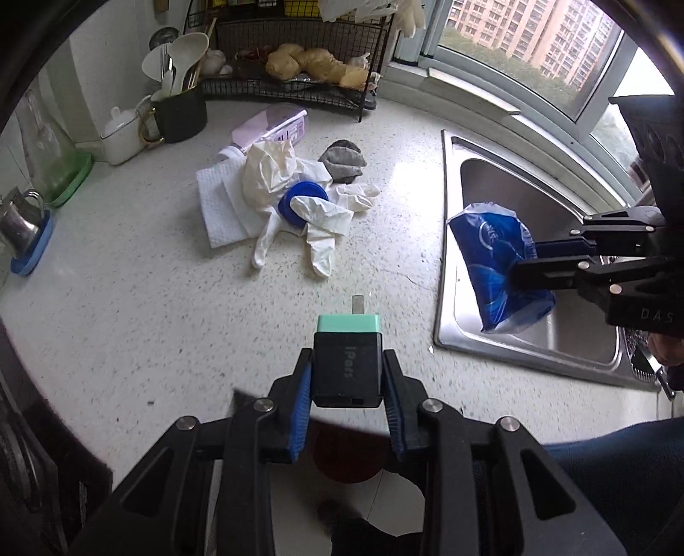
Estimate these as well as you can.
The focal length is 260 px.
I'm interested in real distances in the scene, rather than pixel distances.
Operator: Please determine how far apart the point at x=516, y=365 and the point at x=344, y=137 are.
Robot: A string stretched from the point at x=516, y=365 to the point at x=344, y=137 would measure 36.9cm.
Operator: What distance separates the point at x=367, y=140 from the camera?
Robot: From the viewpoint of this photo, the point at x=367, y=140 is 34.3cm away.
Operator: Okay, the point at x=125, y=312 versus the point at x=344, y=137: which one's closer to the camera?
Robot: Of the point at x=125, y=312 and the point at x=344, y=137, nearest the camera position is the point at x=125, y=312.
Operator: Estimate, in the real 3D scene, the distance from the point at x=125, y=312 to the point at x=420, y=181.
Robot: The point at x=420, y=181 lies at a distance from the point at x=125, y=312 of about 38.1cm.
